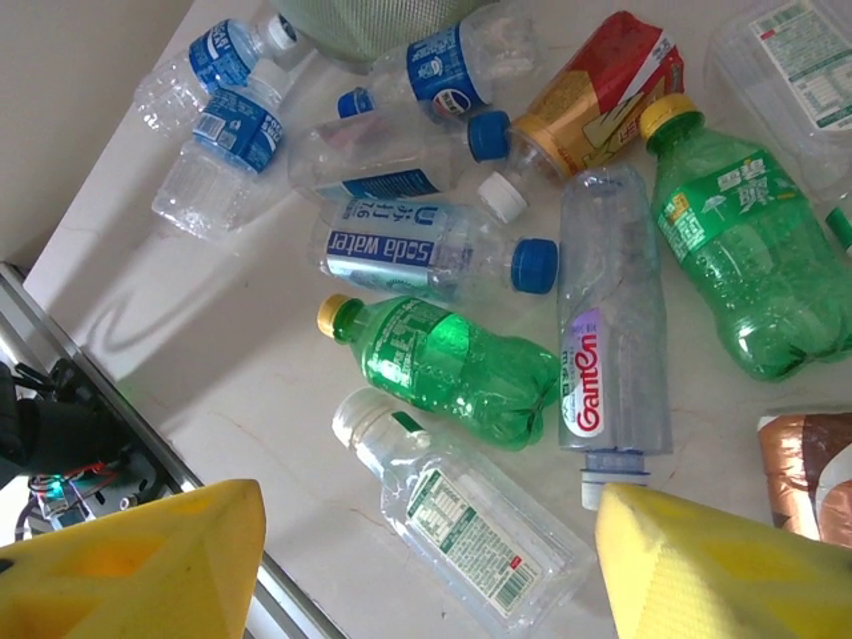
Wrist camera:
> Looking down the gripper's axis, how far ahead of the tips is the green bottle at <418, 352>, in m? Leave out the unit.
0.184
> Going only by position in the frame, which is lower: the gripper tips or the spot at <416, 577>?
the spot at <416, 577>
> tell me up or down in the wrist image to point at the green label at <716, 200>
up
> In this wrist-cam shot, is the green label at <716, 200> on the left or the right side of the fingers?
right
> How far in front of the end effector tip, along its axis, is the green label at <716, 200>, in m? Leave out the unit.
0.178
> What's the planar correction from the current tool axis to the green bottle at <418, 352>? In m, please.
left by 0.006 / down by 0.075
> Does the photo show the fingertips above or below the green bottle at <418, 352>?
below
